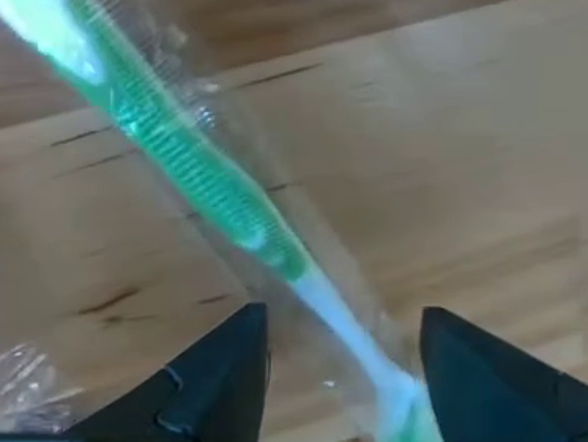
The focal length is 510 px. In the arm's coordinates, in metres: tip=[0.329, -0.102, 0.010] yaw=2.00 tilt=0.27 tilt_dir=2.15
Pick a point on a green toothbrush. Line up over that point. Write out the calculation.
Green toothbrush: pixel (199, 176)
Going straight down, the gripper lands at: (337, 327)
Error right in the image: about -0.028 m
Error up in the image: about 0.035 m
Image right, in the arm's axes = (cos(yaw), sin(yaw)) = (cos(2.00), sin(2.00)) = (-0.416, 0.909)
Image up, in the arm's axes = (-sin(yaw), cos(yaw)) = (-0.909, -0.416)
Move = error right * image right + error up * image up = -0.028 * (-0.416, 0.909) + 0.035 * (-0.909, -0.416) = (-0.020, -0.040) m
New position = tip + move = (0.329, -0.102) + (-0.020, -0.040) = (0.309, -0.142) m
Length of the move = sqrt((-0.020)^2 + (-0.040)^2) = 0.045 m
Lined up before the move (within 0.02 m)? 0.045 >= 0.02, so no
